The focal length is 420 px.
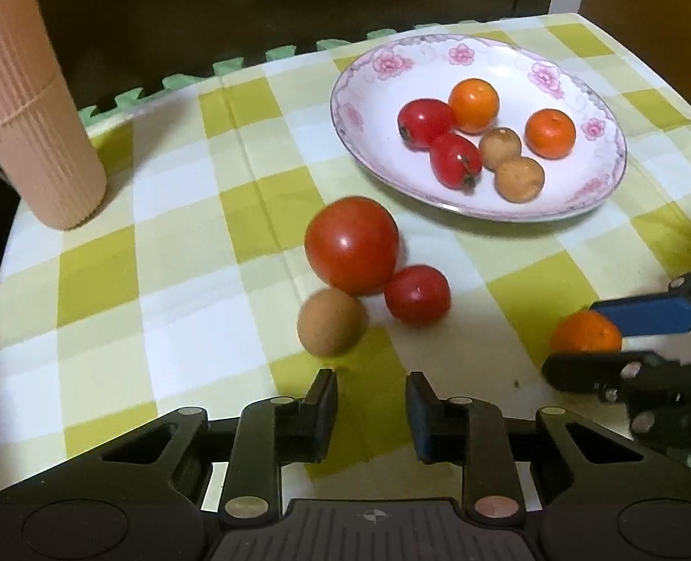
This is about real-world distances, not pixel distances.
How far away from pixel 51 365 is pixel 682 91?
3.188 feet

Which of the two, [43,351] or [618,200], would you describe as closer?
[43,351]

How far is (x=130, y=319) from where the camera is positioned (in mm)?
199

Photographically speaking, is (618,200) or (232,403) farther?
(618,200)

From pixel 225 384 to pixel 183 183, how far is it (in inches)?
5.36

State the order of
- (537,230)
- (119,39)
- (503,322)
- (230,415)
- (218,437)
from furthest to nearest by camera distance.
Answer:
(119,39)
(537,230)
(503,322)
(230,415)
(218,437)

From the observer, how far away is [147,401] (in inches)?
6.91

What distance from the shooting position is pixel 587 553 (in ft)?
0.14

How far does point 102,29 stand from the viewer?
10.22 inches

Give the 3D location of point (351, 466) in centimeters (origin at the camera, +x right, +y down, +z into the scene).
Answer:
(0.2, 7.5, 16.0)

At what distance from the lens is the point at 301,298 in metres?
0.20

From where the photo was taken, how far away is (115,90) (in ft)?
1.01

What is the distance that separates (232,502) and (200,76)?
358 millimetres

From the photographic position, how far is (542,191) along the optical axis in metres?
0.22

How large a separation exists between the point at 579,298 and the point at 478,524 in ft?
0.58

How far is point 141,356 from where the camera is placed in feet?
0.62

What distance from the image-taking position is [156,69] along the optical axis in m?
0.31

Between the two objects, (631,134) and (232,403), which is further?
(631,134)

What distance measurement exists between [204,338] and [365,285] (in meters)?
0.08

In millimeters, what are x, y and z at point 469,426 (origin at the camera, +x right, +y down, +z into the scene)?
(30, 36, 96)

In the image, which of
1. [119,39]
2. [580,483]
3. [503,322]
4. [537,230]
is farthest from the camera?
[119,39]

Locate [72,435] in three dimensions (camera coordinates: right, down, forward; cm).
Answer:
(-13.3, 7.3, 16.4)

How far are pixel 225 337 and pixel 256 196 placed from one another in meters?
0.09
